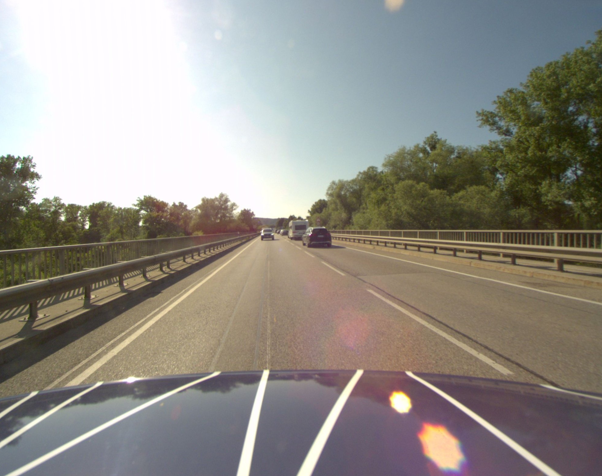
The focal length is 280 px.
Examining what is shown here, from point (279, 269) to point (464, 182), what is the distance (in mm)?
35867

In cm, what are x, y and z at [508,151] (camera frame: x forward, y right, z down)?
(5033, 3393, -1430)

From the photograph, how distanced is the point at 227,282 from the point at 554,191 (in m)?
54.2

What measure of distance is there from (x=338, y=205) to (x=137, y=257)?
205ft

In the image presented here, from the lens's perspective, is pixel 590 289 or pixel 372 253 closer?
pixel 590 289

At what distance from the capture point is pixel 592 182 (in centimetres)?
4516

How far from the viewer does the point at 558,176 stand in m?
51.3

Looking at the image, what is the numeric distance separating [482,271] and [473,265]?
119 centimetres

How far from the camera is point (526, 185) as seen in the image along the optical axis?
59906mm

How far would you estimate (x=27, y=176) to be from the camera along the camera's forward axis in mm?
62653

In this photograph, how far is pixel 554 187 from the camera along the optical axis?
46.1 m

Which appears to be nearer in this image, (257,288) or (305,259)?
(257,288)

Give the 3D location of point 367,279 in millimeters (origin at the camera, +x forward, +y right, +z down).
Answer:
(9316, 2098, 1341)

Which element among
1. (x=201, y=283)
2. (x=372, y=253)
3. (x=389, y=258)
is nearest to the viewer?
(x=201, y=283)

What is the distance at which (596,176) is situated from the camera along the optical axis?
4515 cm

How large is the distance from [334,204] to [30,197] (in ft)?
250

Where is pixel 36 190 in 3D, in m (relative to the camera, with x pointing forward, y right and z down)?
(65.87, -70.93, -12.72)

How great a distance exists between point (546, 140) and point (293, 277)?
61845mm

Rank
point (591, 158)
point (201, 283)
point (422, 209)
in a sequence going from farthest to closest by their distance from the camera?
point (591, 158) > point (422, 209) > point (201, 283)

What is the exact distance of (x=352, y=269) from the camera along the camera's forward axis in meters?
11.5

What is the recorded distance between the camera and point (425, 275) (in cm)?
990

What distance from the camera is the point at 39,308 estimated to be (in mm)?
3727

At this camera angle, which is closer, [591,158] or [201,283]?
[201,283]
